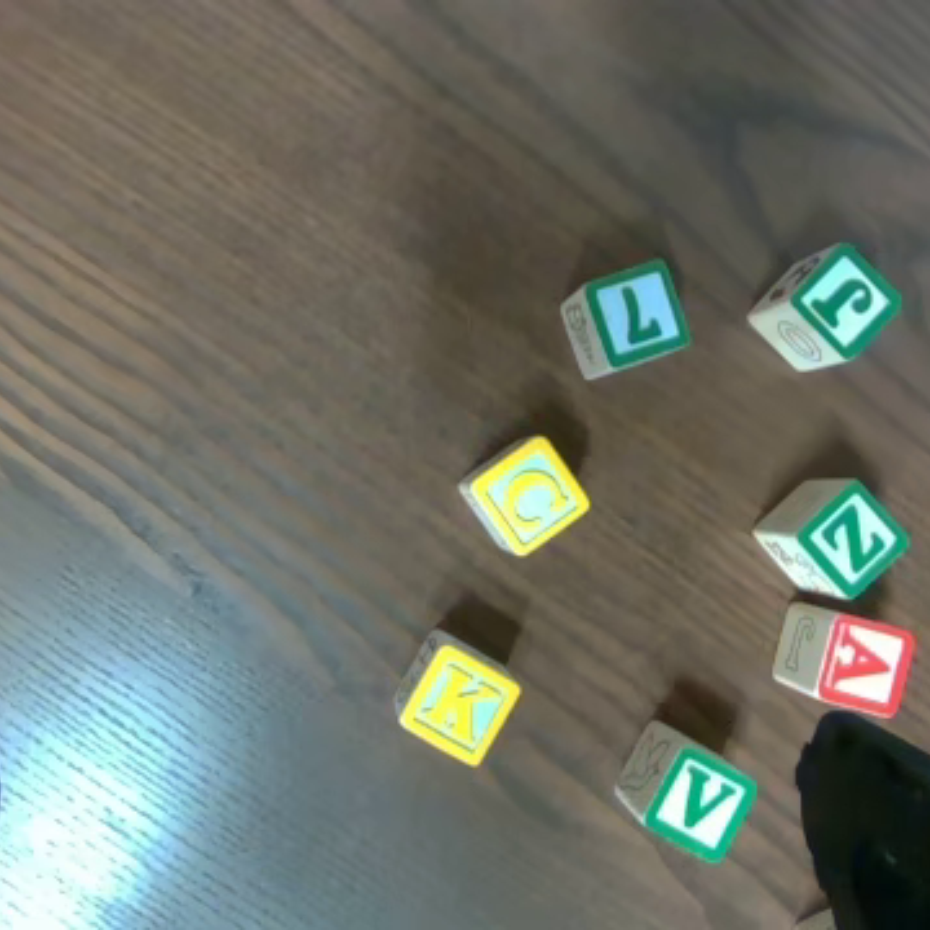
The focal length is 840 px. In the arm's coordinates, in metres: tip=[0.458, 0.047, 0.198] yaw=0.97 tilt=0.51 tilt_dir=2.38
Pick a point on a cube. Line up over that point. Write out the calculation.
Cube: at (848, 662)
Where the gripper would land: (339, 590)
Error right in the picture ≈ 0.169 m
Error up in the picture ≈ -0.022 m
Picture right, in the arm's axes = (cos(yaw), sin(yaw)) = (cos(0.97), sin(0.97)) = (0.565, 0.825)
Picture up, in the arm's axes = (-sin(yaw), cos(yaw)) = (-0.825, 0.565)
Move = error right × picture right + error up × picture up = 0.169 × (0.565, 0.825) + (-0.022) × (-0.825, 0.565) = (0.114, 0.127) m
Target = tip + move = (0.458, 0.047) + (0.114, 0.127) = (0.572, 0.174) m
Distance to move = √(0.114² + 0.127²) = 0.171 m
Lined up already (within 0.02 m)? 0.171 ≥ 0.02, so no
